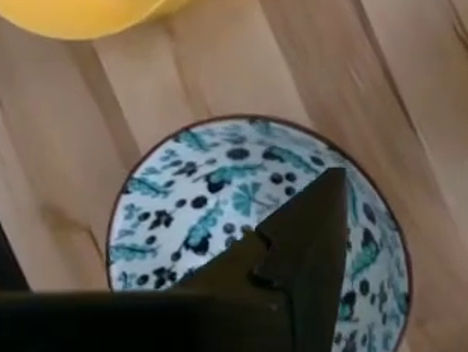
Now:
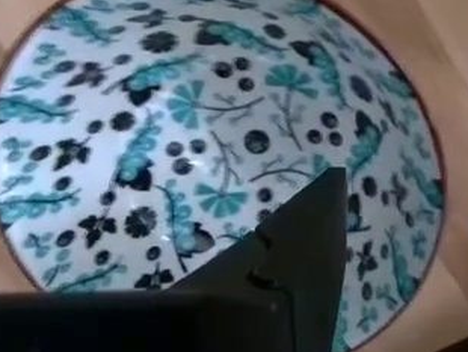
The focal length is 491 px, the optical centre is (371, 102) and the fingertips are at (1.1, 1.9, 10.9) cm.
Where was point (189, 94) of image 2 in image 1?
[248, 191]
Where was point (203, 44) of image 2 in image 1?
[266, 159]
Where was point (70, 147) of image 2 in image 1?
[162, 215]
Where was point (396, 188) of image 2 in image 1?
[381, 293]
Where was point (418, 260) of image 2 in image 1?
out of view
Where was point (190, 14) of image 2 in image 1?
[263, 141]
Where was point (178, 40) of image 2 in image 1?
[250, 153]
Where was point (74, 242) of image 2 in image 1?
[147, 283]
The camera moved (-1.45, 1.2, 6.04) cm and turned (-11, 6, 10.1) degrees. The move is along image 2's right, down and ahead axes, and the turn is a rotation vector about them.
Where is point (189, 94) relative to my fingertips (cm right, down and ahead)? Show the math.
In image 1: (248, 191)
Lens distortion: small
Corrected for the turn = (248, 191) rotated by (11, -6, -10.1) degrees = (205, 122)
Parallax in y = 122 - 94 = 28 px
Pixels from centre = 122 - 102 = 20 px
Depth = (focal length * move down - pixels from centre * move ahead) / parallax = (491 * 1.2 - 20 * 6.04) / 28 = (589.2 - 120.8) / 28 = 468.4 / 28 = 16.7 cm
Right of the camera = (x - centre x) * depth / focal length = (189 - 371) * 16.7 / 491 = -6.2 cm
Down from the camera = (y - centre y) * depth / focal length = (94 - 102) * 16.7 / 491 = -0.3 cm
From the fingertips = (right, down, depth) - fingertips = (-6.2, -0.3, 16.7) - (1.1, 1.9, 10.9) = (-7.3, -2.2, 5.8) cm
Between the fingers? no
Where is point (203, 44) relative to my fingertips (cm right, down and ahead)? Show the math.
In image 1: (266, 159)
Lens distortion: small
Corrected for the turn = (266, 159) rotated by (11, -6, -10.1) degrees = (216, 88)
Parallax in y = 88 - 44 = 44 px
Pixels from centre = 88 - 102 = -14 px
Depth = (focal length * move down - pixels from centre * move ahead) / parallax = (491 * 1.2 - (-14) * 6.04) / 44 = (589.2 - (-84.56)) / 44 = 673.76 / 44 = 15.3 cm
Right of the camera = (x - centre x) * depth / focal length = (203 - 371) * 15.3 / 491 = -5.2 cm
Down from the camera = (y - centre y) * depth / focal length = (44 - 102) * 15.3 / 491 = -1.8 cm
From the fingertips = (right, down, depth) - fingertips = (-5.2, -1.8, 15.3) - (1.1, 1.9, 10.9) = (-6.3, -3.7, 4.4) cm
Between the fingers? no
